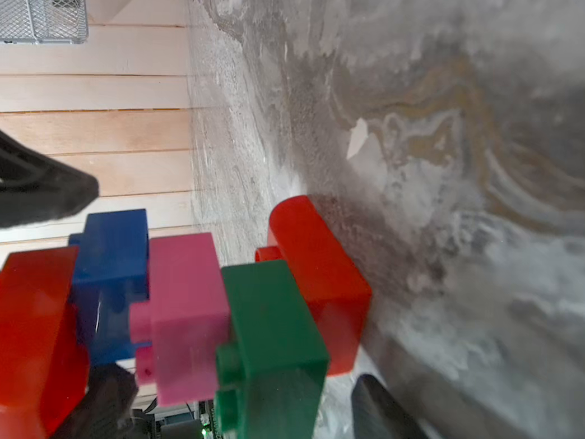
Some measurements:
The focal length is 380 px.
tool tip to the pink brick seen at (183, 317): 0.027 metres
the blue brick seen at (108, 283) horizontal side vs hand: Left
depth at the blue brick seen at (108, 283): 0.095 metres
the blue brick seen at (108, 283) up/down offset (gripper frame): Up: 0.024 metres
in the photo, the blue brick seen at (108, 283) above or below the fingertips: Above
